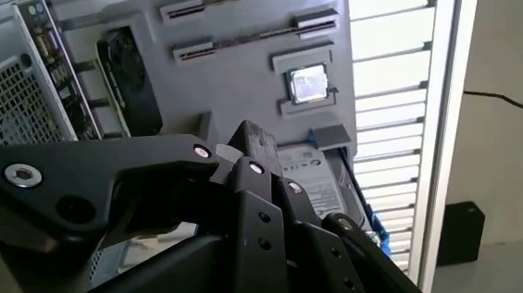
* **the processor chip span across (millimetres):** 34
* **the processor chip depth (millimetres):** 344
